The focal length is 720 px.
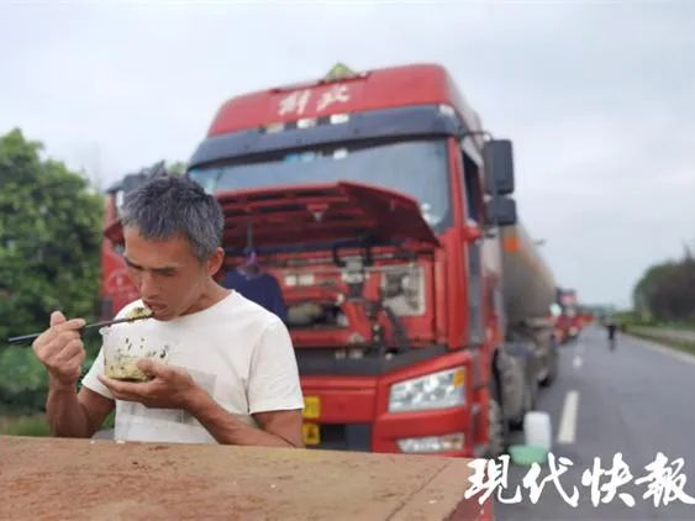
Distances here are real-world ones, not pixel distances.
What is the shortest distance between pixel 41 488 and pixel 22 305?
27.3 ft

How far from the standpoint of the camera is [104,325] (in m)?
1.85

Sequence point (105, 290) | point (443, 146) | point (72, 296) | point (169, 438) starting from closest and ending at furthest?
point (169, 438)
point (443, 146)
point (105, 290)
point (72, 296)

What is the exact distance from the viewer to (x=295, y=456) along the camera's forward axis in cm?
142

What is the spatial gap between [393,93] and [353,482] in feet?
13.4

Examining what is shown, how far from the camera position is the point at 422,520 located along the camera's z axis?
40.3 inches

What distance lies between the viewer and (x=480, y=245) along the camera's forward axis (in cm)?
530

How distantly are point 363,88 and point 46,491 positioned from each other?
14.1 feet

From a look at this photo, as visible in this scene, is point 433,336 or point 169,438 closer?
point 169,438

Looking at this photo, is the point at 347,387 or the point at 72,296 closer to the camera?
the point at 347,387

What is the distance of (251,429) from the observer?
1.74m

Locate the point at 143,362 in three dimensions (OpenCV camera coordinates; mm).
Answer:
(-480, 240, 1687)

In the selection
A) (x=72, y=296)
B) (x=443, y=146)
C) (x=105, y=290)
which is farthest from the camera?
(x=72, y=296)

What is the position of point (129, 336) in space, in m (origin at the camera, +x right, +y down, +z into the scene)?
(-0.59, 0.20, 1.92)

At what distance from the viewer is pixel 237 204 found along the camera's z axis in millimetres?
4353

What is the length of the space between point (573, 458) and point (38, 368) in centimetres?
606

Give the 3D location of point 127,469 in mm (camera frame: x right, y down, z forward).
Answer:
(-418, 398, 1360)

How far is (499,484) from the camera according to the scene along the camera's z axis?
4.53 ft

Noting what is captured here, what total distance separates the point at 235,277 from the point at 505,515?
2.37 m

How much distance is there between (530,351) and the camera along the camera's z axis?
919 centimetres

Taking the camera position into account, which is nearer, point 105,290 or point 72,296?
point 105,290

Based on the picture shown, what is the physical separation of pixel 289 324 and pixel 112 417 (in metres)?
2.72

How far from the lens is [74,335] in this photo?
1723 mm
